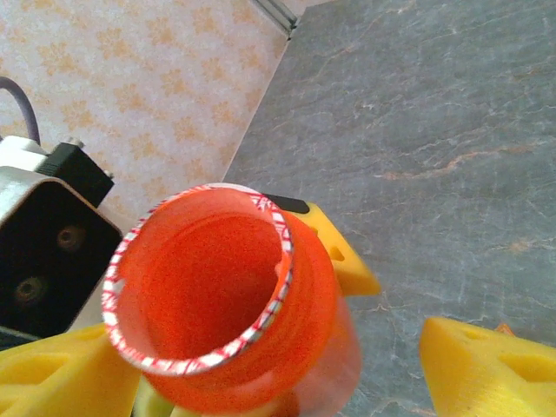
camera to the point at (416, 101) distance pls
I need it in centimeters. 44.5 centimeters
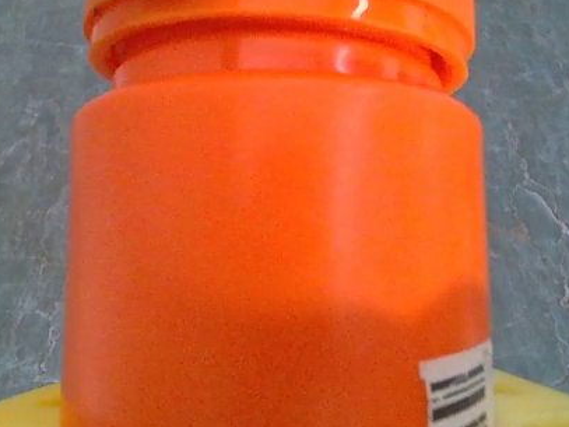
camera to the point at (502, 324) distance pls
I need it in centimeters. 28.2 centimeters
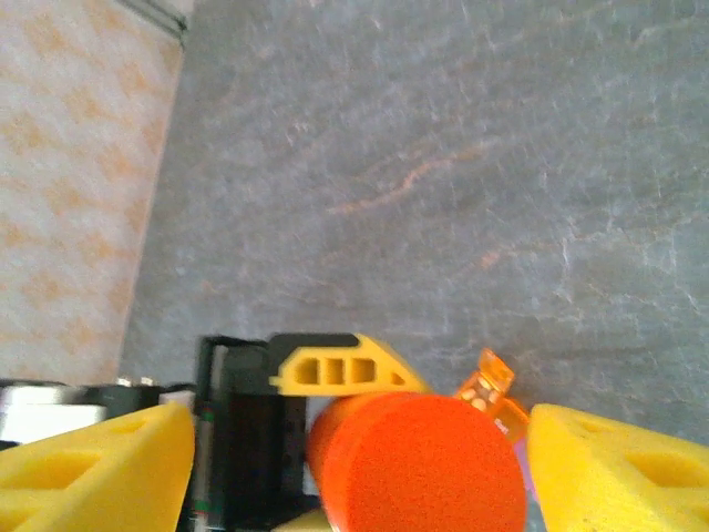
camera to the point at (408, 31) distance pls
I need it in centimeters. 45.3 centimeters
